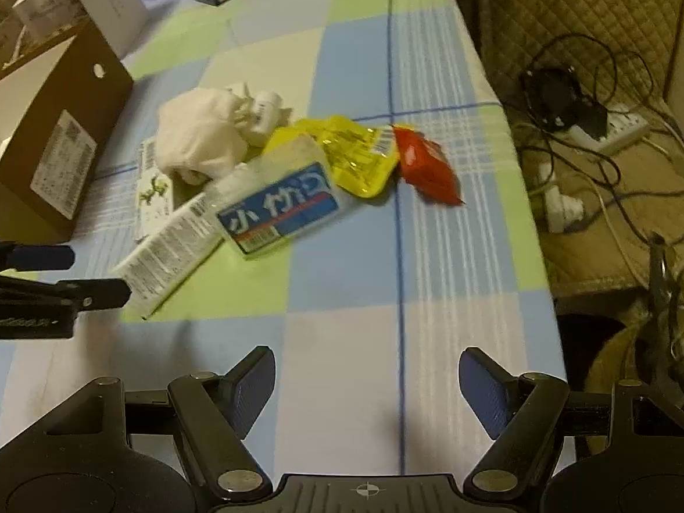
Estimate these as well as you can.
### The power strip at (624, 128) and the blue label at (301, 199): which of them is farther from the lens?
power strip

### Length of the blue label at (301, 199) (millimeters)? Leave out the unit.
75

